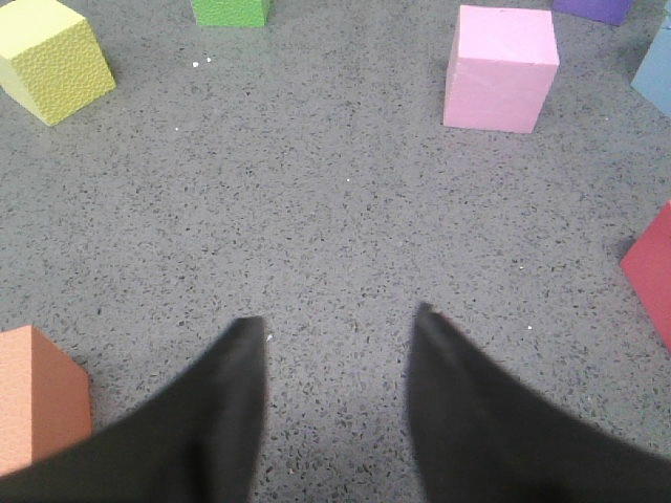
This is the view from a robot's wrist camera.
the spot at pixel 289,222 range from camera (inches)	13
extra camera distance the spot at pixel 56,439 compared to the spot at pixel 517,405 (inches)	5
distance from camera to the spot at pixel 513,412 (inches)	3
distance camera to the spot at pixel 474,292 (inches)	12
